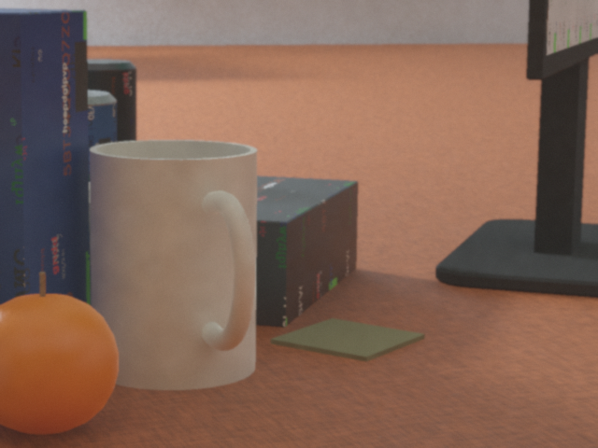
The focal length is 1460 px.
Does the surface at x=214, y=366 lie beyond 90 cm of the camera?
no

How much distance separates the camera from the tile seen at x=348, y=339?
about 76.8 cm

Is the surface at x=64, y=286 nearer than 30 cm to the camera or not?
no

